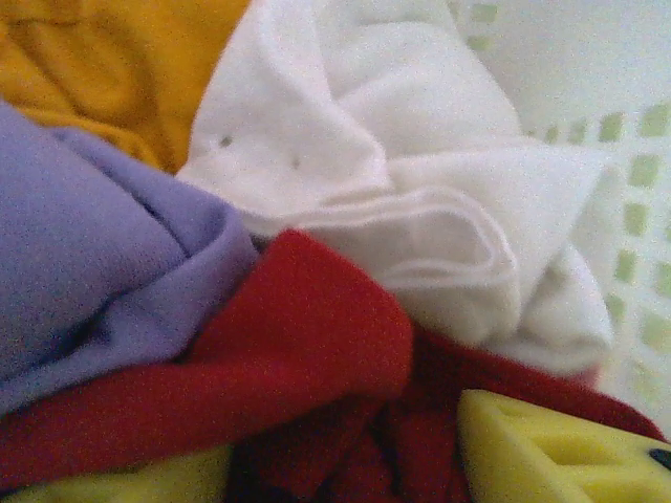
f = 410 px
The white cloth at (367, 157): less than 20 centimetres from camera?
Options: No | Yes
Yes
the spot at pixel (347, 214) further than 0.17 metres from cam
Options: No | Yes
No
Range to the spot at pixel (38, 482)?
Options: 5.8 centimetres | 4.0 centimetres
5.8 centimetres
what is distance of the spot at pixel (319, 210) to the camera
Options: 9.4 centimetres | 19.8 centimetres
9.4 centimetres
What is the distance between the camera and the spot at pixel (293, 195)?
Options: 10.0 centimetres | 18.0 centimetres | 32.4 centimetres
10.0 centimetres
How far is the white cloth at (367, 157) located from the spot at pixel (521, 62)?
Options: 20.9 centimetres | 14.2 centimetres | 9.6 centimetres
9.6 centimetres
